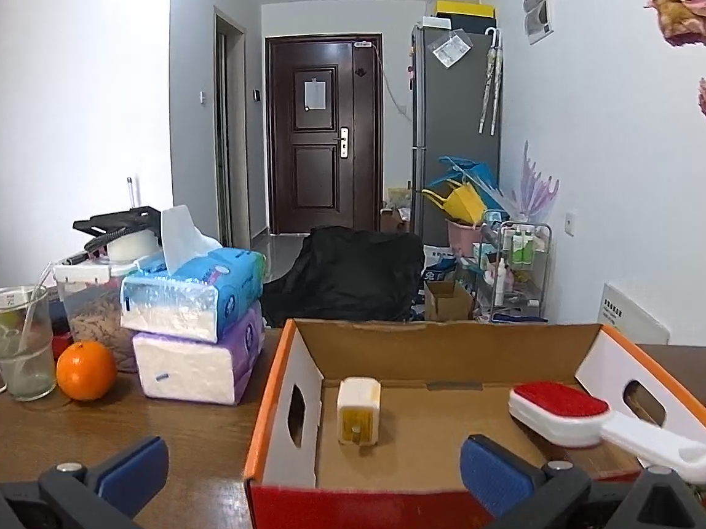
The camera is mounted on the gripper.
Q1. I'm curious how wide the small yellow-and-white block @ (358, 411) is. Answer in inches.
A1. 1.3 in

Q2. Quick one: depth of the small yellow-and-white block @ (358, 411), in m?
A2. 0.350 m

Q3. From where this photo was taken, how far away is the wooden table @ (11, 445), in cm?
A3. 34.7 cm

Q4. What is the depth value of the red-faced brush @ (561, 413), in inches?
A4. 11.6 in

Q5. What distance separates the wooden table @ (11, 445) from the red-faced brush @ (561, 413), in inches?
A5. 18.3 in

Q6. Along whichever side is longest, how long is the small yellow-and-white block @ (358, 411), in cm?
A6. 5.7 cm

